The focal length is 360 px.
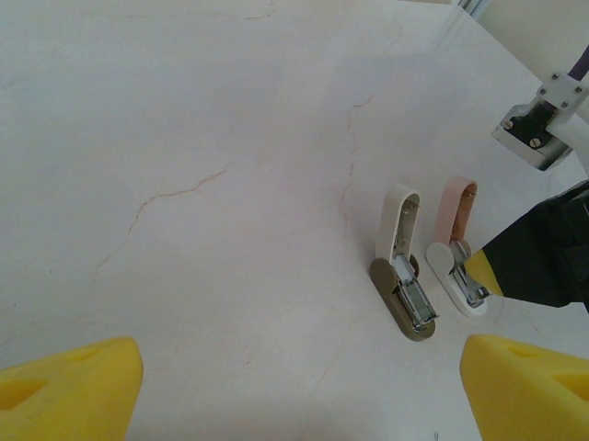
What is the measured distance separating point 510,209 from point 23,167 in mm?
444

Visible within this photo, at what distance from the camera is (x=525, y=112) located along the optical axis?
0.215 m

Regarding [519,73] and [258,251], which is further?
[519,73]

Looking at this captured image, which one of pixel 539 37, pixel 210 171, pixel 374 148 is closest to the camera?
pixel 210 171

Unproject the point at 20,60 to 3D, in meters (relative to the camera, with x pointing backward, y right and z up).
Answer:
(-0.287, -0.220, 0.128)

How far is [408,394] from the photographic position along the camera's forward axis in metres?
0.239

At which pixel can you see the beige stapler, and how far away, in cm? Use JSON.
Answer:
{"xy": [405, 286], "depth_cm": 26.2}

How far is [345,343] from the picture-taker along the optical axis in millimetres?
244

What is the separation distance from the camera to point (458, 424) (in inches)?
9.37

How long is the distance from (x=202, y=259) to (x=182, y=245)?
1.6cm

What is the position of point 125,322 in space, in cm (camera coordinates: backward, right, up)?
(-20.7, -9.8, -5.9)

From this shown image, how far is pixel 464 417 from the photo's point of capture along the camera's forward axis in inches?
9.53

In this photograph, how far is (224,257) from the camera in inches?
9.86

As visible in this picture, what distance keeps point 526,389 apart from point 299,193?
248 mm

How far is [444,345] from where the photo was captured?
0.269 meters

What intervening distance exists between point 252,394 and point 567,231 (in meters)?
0.200

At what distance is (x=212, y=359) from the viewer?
21.1 centimetres

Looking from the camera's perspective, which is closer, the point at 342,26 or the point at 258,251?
the point at 258,251
